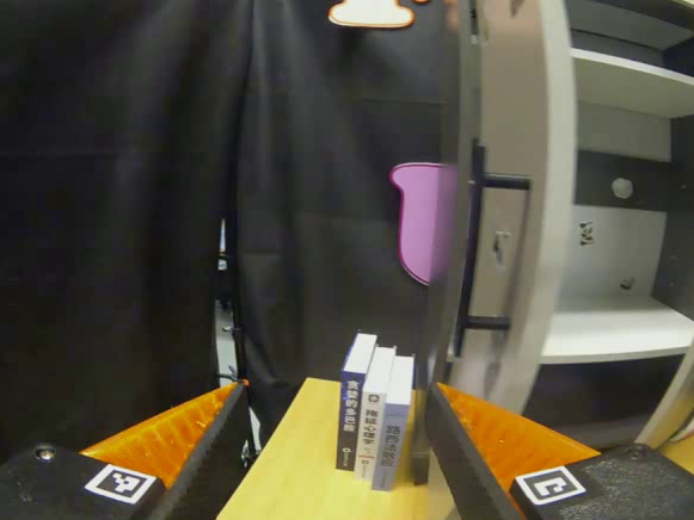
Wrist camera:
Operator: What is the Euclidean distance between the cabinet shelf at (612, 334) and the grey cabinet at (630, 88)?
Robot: 44.3 centimeters
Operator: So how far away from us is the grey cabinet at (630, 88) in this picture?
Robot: 42.4 centimeters
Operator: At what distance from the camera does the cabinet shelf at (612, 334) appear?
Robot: 47.9 centimeters
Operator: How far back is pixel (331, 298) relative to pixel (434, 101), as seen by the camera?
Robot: 15.7 centimeters
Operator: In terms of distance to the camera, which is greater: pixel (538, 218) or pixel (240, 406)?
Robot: pixel (538, 218)
